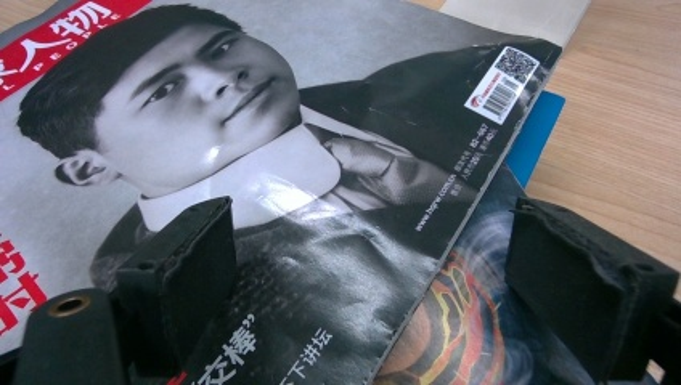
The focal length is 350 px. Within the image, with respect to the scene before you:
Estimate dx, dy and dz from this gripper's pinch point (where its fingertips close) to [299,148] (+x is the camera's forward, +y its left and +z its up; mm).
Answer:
(8, 23, 24)

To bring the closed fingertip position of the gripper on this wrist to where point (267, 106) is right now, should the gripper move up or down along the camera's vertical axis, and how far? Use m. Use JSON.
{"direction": "up", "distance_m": 0.042}

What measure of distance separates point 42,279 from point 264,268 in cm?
6.7

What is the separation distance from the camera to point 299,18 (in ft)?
0.54

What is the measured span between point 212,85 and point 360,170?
80 mm

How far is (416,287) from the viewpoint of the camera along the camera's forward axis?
0.09 m

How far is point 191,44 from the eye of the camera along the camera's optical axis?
16.6 centimetres

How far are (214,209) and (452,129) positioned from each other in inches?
3.15

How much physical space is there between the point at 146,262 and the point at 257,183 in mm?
52

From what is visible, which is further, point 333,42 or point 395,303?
point 333,42

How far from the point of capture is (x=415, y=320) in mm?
93

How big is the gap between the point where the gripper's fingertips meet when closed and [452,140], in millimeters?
38

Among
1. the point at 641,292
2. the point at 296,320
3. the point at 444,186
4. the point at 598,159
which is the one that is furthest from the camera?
the point at 598,159

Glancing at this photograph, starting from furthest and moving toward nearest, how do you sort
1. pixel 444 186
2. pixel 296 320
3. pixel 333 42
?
pixel 333 42
pixel 444 186
pixel 296 320

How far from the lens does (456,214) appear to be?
101 millimetres

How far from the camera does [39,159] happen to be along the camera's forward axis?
0.14 meters

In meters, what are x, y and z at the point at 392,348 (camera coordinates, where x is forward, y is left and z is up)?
(0.090, -0.014, -0.040)

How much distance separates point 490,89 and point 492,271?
0.07 meters

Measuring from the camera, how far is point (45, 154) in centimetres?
14.0

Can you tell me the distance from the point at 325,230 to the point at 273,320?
3.0 cm

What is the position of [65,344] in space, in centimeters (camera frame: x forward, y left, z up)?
(4.9, 3.9, -2.1)

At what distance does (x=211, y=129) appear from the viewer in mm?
133

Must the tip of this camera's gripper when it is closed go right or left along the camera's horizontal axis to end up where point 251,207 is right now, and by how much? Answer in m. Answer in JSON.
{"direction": "left", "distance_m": 0.034}

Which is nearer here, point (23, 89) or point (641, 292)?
point (641, 292)

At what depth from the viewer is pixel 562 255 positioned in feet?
0.23

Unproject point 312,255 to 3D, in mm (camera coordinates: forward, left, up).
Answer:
(90, 7, -16)

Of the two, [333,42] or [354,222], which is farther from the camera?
[333,42]
